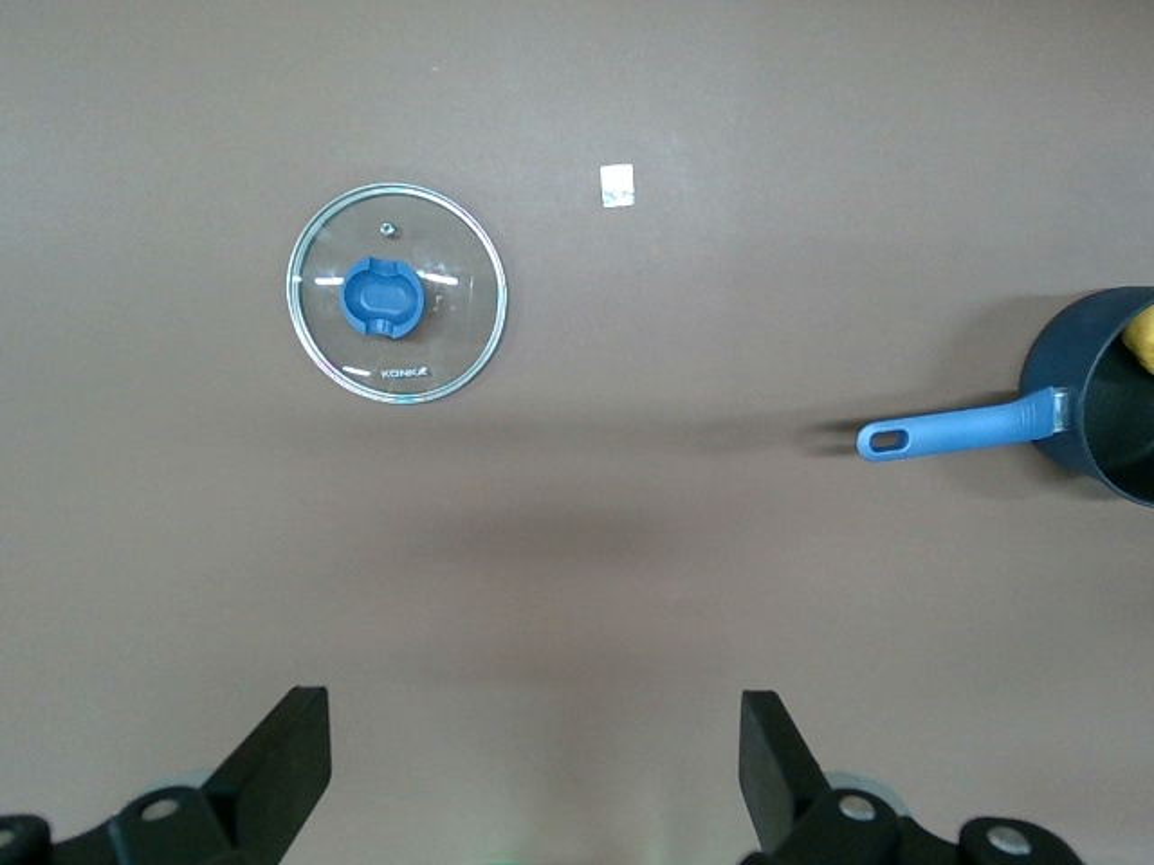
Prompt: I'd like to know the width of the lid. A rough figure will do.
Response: 0.17 m

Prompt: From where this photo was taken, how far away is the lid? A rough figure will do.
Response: 0.52 m

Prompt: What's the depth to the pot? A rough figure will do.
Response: 0.59 m

